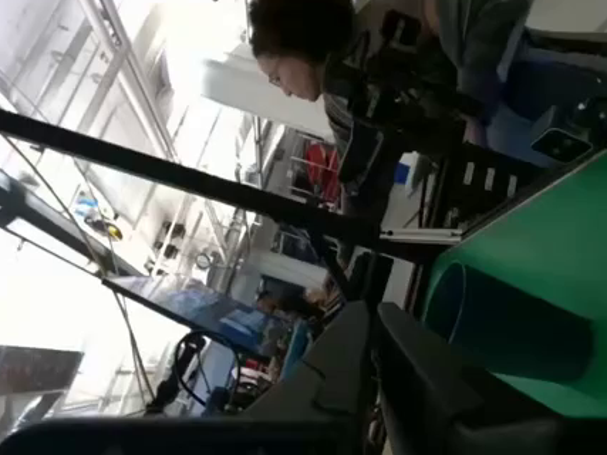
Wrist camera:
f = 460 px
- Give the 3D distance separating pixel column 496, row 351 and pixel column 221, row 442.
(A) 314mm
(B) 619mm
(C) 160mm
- A
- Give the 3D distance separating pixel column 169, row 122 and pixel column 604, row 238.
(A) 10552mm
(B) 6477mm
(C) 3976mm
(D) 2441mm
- C
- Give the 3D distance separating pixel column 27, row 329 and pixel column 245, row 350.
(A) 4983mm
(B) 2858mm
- B
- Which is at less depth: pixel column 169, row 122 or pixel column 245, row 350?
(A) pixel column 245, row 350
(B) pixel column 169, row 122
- A
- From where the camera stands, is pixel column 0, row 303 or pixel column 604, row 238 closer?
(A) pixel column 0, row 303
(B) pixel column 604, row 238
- B
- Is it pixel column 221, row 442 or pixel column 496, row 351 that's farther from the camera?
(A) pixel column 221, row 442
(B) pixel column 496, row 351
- B
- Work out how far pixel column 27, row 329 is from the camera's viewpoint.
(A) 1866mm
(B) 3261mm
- B
